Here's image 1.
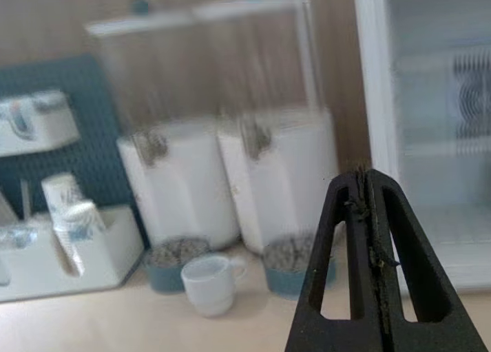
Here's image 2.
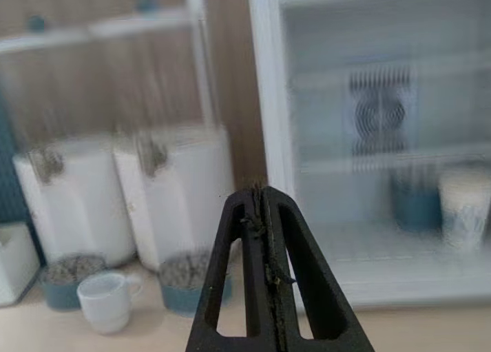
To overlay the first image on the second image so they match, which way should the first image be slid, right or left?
left
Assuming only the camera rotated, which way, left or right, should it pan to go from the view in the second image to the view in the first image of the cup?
left
